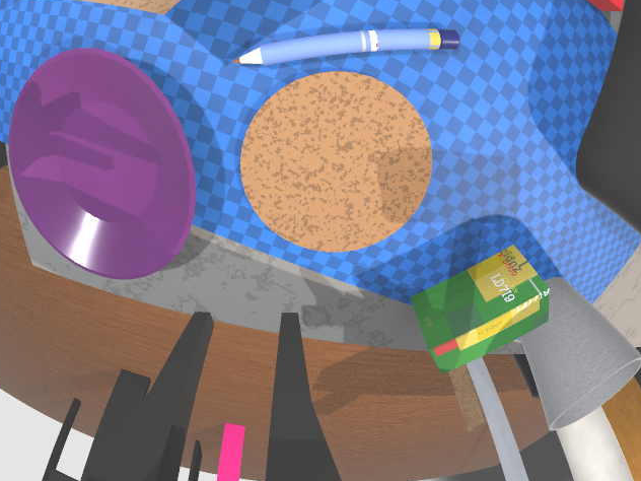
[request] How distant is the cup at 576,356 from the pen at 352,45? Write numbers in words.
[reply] Twenty-three centimetres
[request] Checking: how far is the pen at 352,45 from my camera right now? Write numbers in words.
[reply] Twelve centimetres
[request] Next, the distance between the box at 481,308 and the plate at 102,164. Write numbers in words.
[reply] Twenty-five centimetres
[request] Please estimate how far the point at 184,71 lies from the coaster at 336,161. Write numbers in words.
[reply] Nine centimetres
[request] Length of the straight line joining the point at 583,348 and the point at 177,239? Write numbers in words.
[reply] Twenty-seven centimetres
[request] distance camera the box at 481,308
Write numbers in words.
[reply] Seventeen centimetres
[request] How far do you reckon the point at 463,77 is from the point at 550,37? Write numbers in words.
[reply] Seven centimetres
